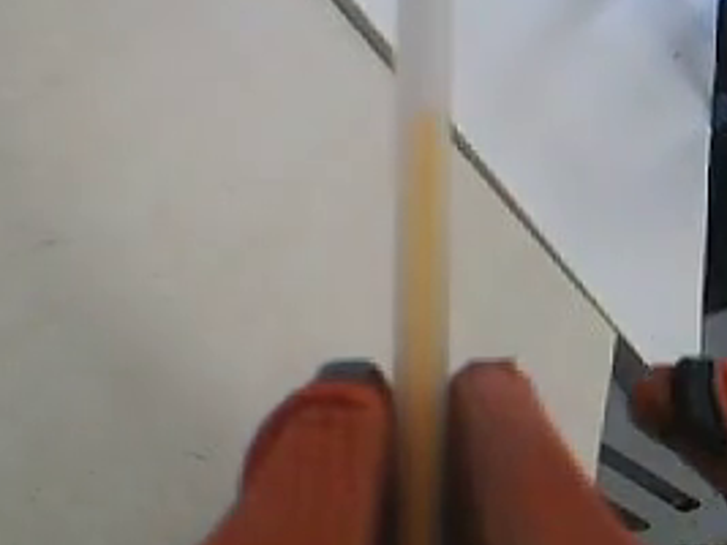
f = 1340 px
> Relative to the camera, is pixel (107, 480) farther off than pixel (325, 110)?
no
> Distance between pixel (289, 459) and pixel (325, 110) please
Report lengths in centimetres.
64.1 centimetres
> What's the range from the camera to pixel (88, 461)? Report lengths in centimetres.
45.6 centimetres
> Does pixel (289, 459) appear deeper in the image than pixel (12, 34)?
no
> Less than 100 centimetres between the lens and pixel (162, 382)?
yes
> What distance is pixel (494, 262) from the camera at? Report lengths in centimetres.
80.6 centimetres
